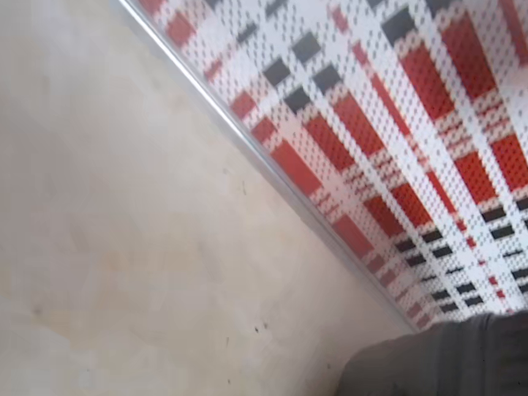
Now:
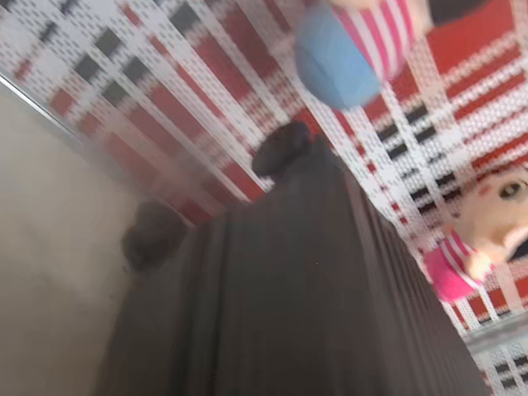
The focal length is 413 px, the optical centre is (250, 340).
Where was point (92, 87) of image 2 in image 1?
[277, 92]
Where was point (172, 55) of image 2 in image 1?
[372, 65]
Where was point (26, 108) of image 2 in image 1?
[209, 110]
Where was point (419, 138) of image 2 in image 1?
out of view
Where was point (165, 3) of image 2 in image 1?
[381, 9]
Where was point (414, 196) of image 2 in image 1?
out of view
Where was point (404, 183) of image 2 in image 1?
out of view
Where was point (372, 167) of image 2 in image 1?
out of view
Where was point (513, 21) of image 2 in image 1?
out of view
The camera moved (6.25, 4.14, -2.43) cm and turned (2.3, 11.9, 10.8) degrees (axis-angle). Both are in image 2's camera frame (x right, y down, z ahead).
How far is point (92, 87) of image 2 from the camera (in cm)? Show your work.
Same point in image 1: (277, 92)
Lens distortion: small, but non-square pixels can throw off triangulation
Depth by eye ≈ 41.0 cm
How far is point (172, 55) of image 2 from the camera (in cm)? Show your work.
Same point in image 1: (372, 65)
Lens distortion: small, but non-square pixels can throw off triangulation
Depth by eye ≈ 39.2 cm
